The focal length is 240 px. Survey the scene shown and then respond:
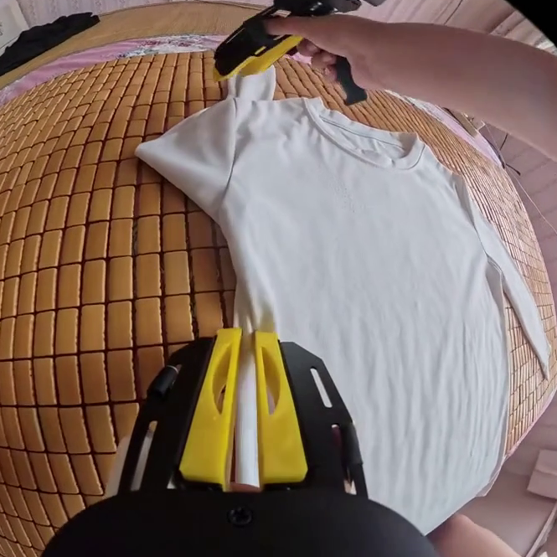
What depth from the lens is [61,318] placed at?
0.144 meters

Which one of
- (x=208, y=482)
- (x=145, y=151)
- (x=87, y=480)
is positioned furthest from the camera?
(x=145, y=151)

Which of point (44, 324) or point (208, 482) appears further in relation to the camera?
point (44, 324)

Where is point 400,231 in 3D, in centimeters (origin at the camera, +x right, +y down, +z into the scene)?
(15.9, -6.6, 29.2)

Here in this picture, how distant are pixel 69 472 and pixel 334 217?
1.188 ft

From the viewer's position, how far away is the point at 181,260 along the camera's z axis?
0.647 feet

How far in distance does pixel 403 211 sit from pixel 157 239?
309 millimetres

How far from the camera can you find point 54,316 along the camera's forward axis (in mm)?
142

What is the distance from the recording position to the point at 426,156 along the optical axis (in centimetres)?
39.5

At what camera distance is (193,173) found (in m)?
0.218

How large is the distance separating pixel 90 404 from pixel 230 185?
0.763ft

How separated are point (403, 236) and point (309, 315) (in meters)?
0.181

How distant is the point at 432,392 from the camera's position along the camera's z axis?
0.224m

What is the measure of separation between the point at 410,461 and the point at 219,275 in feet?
0.929

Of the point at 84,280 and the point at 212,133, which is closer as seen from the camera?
the point at 84,280

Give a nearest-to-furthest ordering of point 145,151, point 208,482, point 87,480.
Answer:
point 208,482, point 87,480, point 145,151

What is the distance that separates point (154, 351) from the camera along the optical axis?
16.2 cm

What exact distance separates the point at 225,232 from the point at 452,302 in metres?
0.305

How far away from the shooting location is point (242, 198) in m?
0.222

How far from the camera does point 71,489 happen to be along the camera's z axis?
9.0 centimetres

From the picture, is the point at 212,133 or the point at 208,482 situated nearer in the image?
the point at 208,482

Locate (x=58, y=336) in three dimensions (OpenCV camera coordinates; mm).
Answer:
(-184, 38, 138)

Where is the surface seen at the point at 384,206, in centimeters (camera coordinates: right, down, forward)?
(14.1, -10.0, 29.9)
